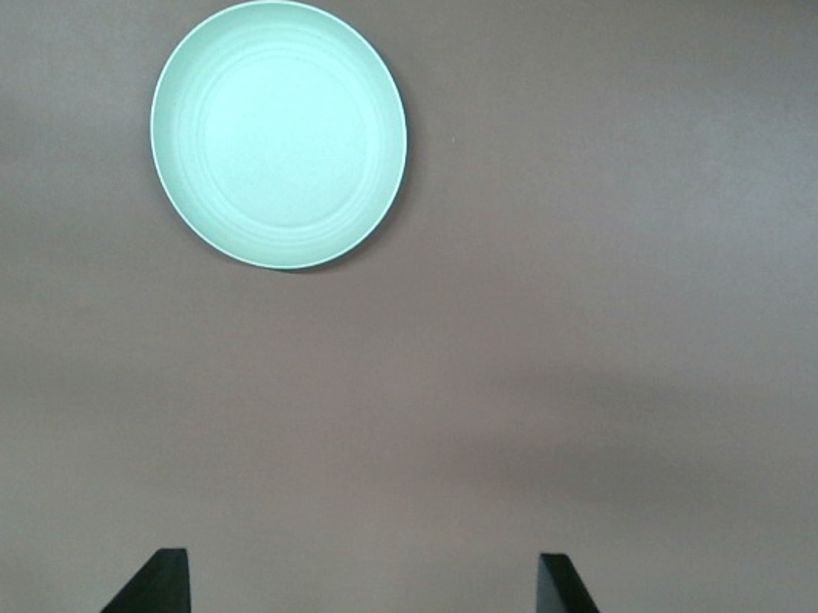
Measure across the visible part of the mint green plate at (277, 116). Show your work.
Actual size: about 22.6 cm
Edges: (152, 134), (405, 134)
Apparent size = 405 - 152 = 253 px
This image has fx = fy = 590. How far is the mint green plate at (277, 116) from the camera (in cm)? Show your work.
Distance = focal length * actual size / apparent size = 590 * 22.6 / 253 = 52.7 cm
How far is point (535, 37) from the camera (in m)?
0.52
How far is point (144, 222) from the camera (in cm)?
56.0
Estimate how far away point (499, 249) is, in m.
0.57
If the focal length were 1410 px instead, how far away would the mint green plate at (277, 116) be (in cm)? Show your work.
Distance = focal length * actual size / apparent size = 1410 * 22.6 / 253 = 126.0 cm
